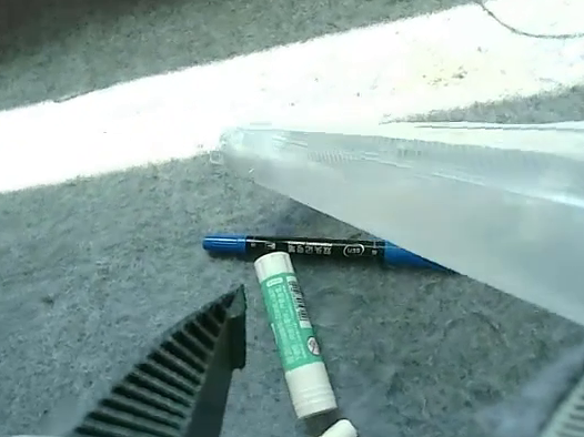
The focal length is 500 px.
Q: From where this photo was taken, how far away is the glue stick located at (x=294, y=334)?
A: 0.254 metres
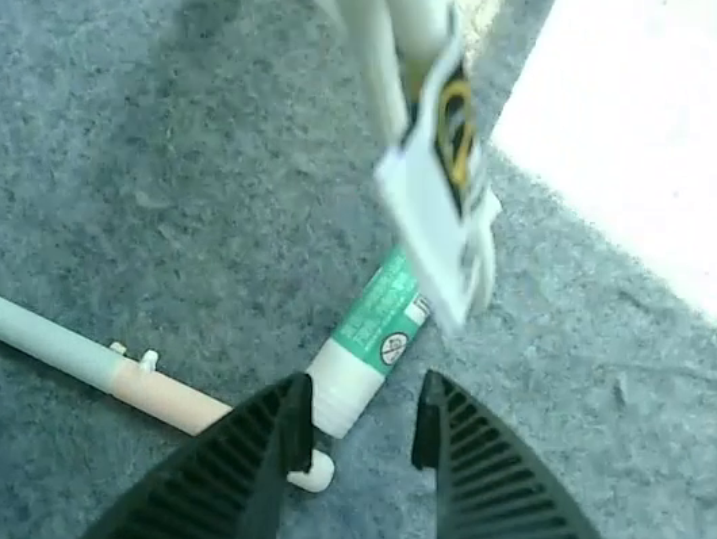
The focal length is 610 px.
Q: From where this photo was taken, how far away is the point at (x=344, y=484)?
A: 0.178 metres
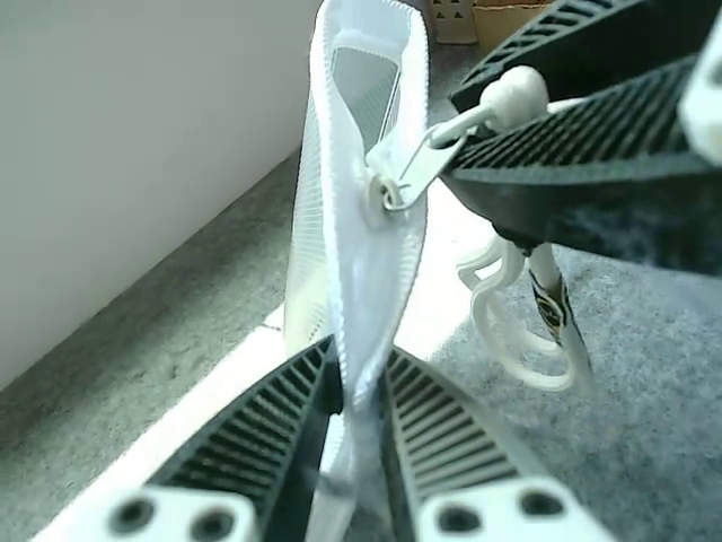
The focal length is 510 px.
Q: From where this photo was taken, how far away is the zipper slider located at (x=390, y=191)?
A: 0.136 metres
